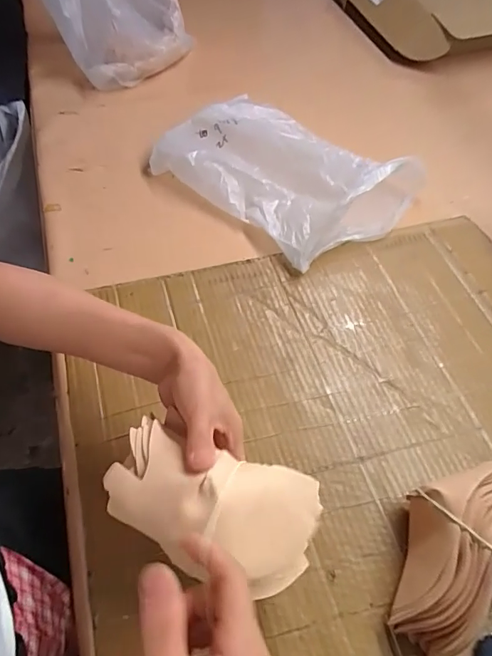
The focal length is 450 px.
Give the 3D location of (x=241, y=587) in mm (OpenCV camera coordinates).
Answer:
(-4, 151, 266)

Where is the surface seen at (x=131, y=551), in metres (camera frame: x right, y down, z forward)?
(-0.108, 0.209, 0.418)

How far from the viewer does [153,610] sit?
239mm

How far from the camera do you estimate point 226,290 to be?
58.9 centimetres

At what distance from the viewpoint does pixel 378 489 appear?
1.531 ft

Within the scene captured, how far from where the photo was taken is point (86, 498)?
1.432 feet

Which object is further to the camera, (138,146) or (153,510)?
(138,146)

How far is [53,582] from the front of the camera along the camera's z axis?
0.398 meters

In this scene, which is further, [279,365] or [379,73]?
[379,73]

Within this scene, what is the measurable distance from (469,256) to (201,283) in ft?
1.249

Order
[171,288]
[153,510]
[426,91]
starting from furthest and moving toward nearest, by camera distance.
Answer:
[426,91], [171,288], [153,510]

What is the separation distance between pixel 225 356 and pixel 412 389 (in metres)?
0.219

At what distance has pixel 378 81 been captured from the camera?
3.235 feet

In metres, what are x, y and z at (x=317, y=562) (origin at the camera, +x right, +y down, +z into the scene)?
(0.065, 0.216, 0.426)

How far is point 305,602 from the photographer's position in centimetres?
40.6

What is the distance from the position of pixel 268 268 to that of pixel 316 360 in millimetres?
149

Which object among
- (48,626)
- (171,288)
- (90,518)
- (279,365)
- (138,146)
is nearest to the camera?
(48,626)

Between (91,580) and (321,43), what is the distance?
139.1 centimetres

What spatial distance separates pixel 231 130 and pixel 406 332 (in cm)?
41.2

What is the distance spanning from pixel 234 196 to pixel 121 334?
13.11 inches

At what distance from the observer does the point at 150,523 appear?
0.318 m

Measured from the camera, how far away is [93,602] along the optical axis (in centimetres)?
39.1

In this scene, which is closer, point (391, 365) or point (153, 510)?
point (153, 510)
